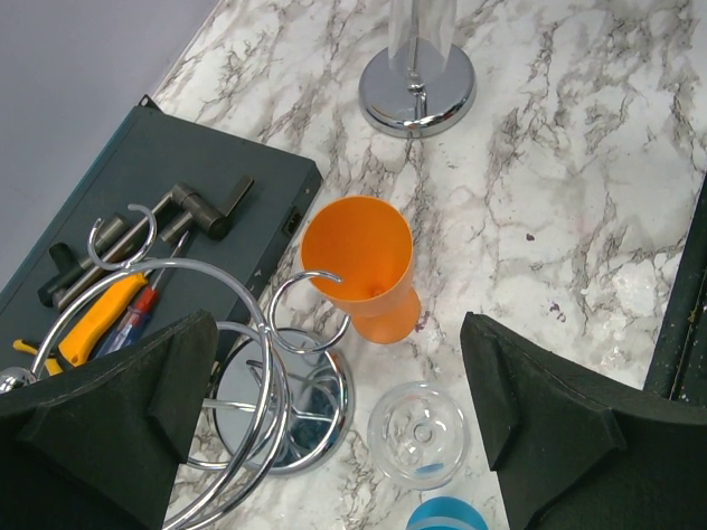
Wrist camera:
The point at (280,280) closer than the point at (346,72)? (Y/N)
Y

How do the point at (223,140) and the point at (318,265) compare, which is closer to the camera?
The point at (318,265)

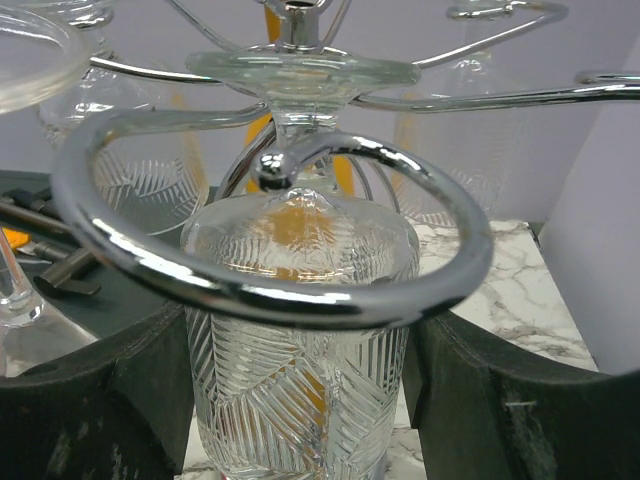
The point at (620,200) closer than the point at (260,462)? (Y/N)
N

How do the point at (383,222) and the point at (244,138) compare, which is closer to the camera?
The point at (383,222)

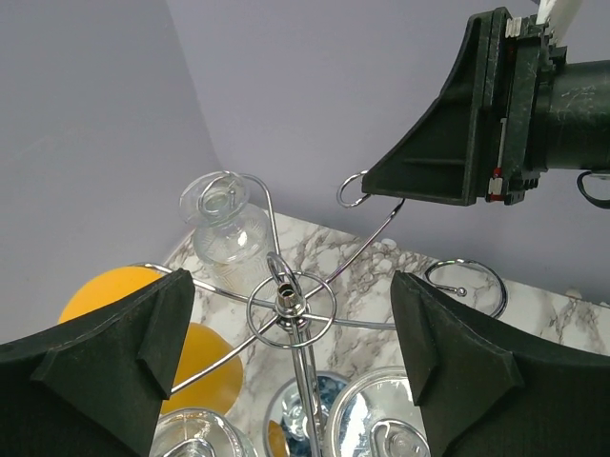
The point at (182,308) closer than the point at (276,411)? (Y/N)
Y

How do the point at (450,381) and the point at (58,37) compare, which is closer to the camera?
The point at (450,381)

